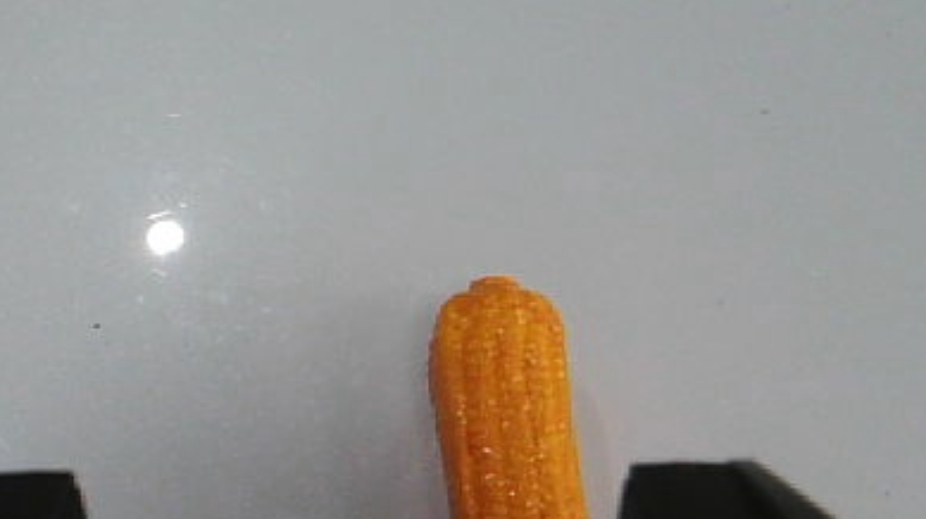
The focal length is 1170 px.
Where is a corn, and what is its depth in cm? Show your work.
Position in the image: (501, 384)
Edge pixels: (451, 510), (583, 493)
Span in the image = sqrt((583 - 451)^2 + (510 - 493)^2) = 133 px
True span ≈ 4.1 cm
Depth = focal length * true span / span in the image = 1170 * 4.1 / 133 = 36.1 cm
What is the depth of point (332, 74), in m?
0.492
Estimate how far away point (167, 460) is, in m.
0.418
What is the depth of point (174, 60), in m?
0.505
